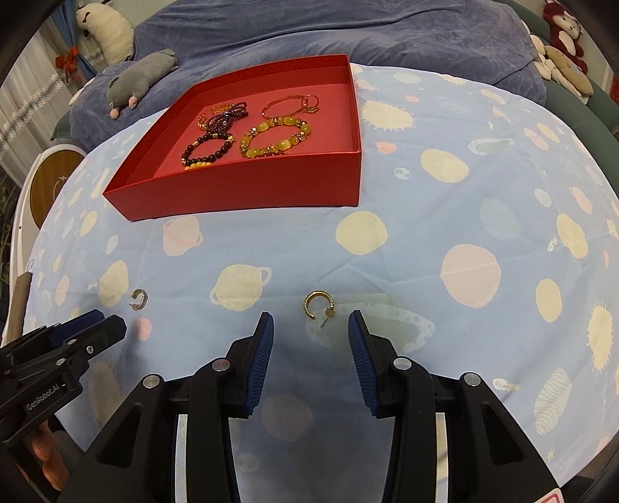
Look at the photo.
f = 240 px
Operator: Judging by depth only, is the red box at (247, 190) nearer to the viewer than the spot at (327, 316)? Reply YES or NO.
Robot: NO
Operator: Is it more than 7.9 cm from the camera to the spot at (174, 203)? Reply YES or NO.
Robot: YES
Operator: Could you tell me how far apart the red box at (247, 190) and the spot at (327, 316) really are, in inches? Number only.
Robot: 4.0
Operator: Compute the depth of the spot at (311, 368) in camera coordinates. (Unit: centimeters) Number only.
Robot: 12.4
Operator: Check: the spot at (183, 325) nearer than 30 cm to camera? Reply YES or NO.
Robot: YES
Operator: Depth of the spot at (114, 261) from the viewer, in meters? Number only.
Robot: 0.186
